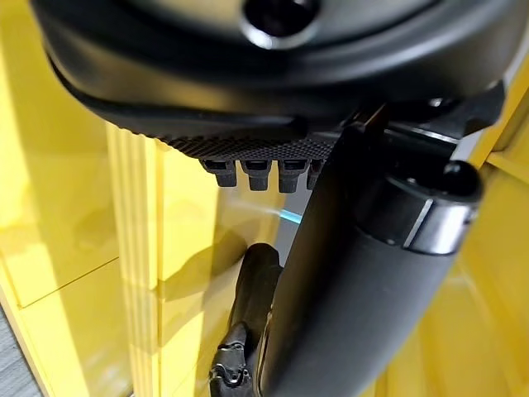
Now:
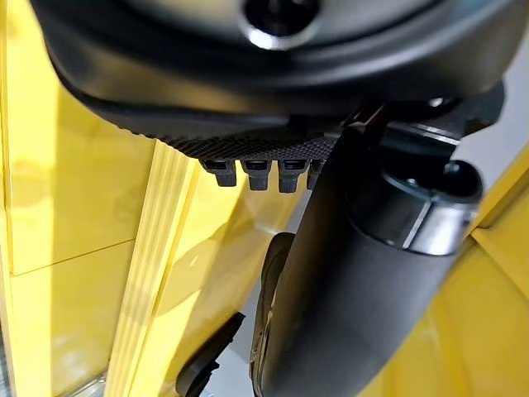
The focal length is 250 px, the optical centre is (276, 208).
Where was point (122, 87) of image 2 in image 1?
on the gripper
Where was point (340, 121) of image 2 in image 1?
on the gripper
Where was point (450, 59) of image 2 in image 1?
on the gripper
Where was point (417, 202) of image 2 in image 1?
on the gripper
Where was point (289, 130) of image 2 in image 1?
on the gripper
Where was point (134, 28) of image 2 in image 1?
on the gripper
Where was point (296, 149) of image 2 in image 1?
on the gripper
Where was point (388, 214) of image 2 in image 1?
on the gripper
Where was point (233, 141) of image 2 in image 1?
on the gripper
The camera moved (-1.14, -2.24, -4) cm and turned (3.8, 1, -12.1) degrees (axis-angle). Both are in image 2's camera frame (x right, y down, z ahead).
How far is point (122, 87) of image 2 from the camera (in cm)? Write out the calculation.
Same point in image 1: it moves with the camera, so can't triangulate
Depth by eye ≈ 5.5 cm
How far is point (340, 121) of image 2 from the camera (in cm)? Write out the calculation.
Same point in image 1: it moves with the camera, so can't triangulate
Depth by eye ≈ 6.2 cm
